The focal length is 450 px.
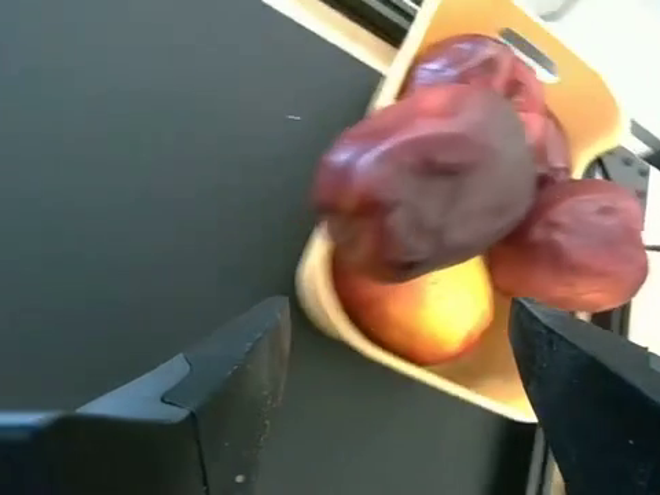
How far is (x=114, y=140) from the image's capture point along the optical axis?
252 millimetres

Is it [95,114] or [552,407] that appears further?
[95,114]

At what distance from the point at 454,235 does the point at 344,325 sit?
0.196 ft

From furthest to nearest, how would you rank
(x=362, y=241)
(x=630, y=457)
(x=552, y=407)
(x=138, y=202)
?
(x=138, y=202) > (x=362, y=241) > (x=552, y=407) > (x=630, y=457)

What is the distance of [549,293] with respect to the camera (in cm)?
21.6

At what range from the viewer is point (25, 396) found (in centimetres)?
21.7

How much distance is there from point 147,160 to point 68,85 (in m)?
0.055

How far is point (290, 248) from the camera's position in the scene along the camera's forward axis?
273 millimetres

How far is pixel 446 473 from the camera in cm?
27.6

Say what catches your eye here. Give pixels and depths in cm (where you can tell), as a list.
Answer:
- yellow basket (332, 310)
- red pepper (426, 180): 17.3 cm

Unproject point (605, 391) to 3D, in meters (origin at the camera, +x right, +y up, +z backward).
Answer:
(0.045, -0.023, -0.068)

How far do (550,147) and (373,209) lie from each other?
13.7 centimetres

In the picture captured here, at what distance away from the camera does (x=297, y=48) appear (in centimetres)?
30.0

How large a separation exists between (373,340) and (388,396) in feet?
0.246

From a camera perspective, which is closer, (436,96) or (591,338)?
(591,338)

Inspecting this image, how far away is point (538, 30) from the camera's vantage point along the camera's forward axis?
0.265 metres

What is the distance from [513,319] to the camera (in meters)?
0.103

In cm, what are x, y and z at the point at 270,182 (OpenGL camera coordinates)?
(-3.6, 4.0, -27.6)
